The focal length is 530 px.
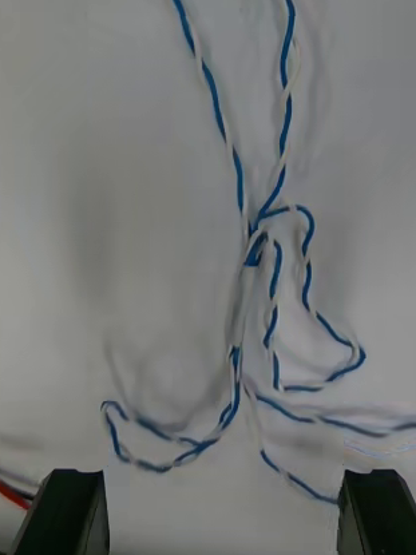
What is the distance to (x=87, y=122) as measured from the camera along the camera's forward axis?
0.388ft

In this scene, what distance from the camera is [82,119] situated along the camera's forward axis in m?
0.118

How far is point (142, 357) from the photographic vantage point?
142 millimetres

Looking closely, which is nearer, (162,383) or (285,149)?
(285,149)

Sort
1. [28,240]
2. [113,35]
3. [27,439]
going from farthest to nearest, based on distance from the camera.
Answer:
[27,439] > [28,240] > [113,35]

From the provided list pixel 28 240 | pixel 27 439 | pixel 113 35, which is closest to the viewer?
pixel 113 35

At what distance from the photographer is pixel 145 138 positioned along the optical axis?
118mm

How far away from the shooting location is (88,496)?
0.099m

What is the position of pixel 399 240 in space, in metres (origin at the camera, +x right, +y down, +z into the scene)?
(0.044, -0.009, 0.120)

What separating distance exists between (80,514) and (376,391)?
0.256 ft

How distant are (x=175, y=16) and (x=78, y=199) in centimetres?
4.8

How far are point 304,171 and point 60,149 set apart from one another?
0.185 feet

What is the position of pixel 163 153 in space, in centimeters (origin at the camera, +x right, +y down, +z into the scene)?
(-1.0, -2.8, 11.9)

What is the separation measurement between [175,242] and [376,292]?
0.049 meters

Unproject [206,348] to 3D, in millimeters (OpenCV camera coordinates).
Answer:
(0, 18, 138)

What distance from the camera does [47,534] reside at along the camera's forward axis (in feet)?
0.296

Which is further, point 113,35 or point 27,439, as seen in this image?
point 27,439

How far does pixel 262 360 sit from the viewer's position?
13.7 cm

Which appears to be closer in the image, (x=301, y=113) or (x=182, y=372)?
(x=301, y=113)

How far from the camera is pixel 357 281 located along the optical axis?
0.125 metres

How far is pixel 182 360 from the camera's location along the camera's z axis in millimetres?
140

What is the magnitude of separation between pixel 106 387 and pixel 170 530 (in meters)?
0.052

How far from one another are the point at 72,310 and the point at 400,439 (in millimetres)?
92
